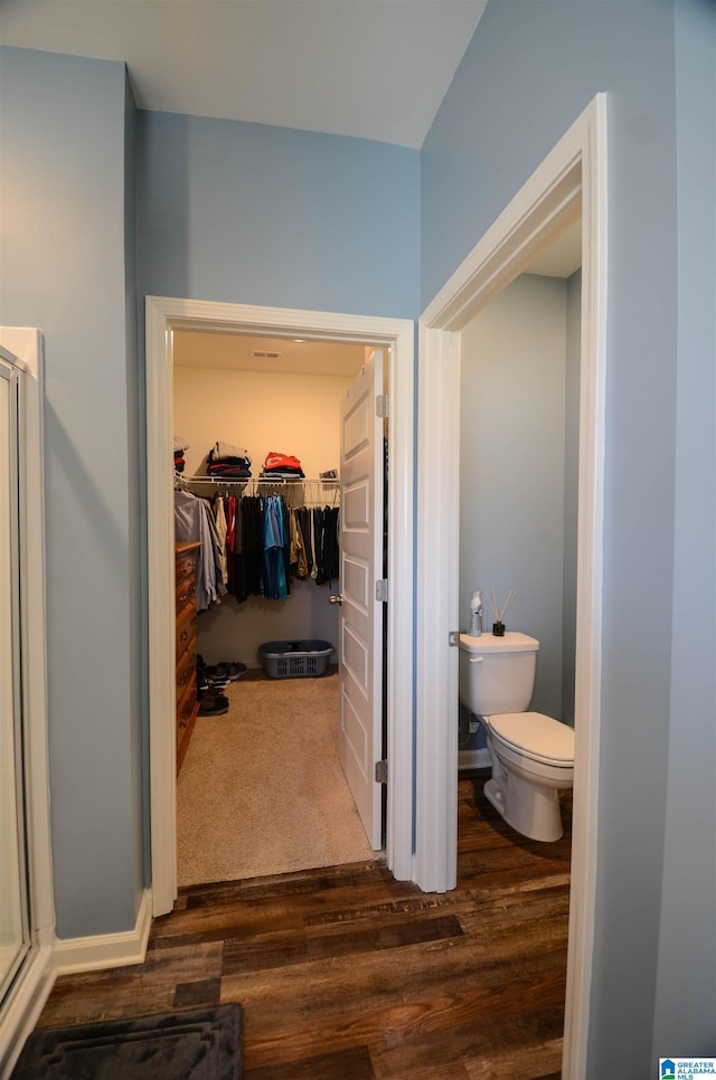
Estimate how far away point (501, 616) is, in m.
2.46
